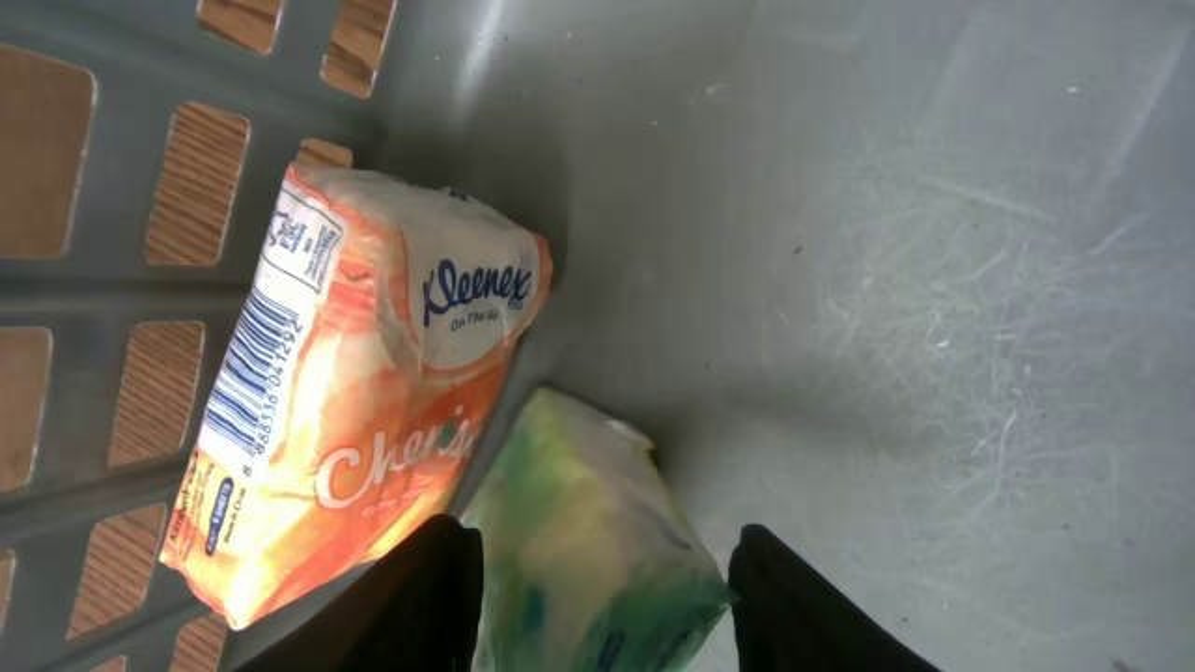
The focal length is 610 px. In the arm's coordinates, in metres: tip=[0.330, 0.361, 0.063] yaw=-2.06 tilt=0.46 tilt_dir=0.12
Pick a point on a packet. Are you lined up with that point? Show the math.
Packet: at (400, 290)
Going straight down, the gripper lands at: (593, 552)
Gap right in the picture ≈ -0.027 m
Gap up in the picture ≈ 0.041 m
Picture right, in the arm's axes = (cos(yaw), sin(yaw)) = (cos(-2.06), sin(-2.06)) = (-0.470, -0.883)
Picture up, in the arm's axes = (-sin(yaw), cos(yaw)) = (0.883, -0.470)
Move = gap right * picture right + gap up * picture up = -0.027 * (-0.470, -0.883) + 0.041 * (0.883, -0.470) = (0.049, 0.005) m
New position = tip + move = (0.330, 0.361) + (0.049, 0.005) = (0.379, 0.366) m
Length of the move = sqrt(0.049^2 + 0.005^2) = 0.049 m
Lined up (within 0.02 m)? 0.049 >= 0.02, so no
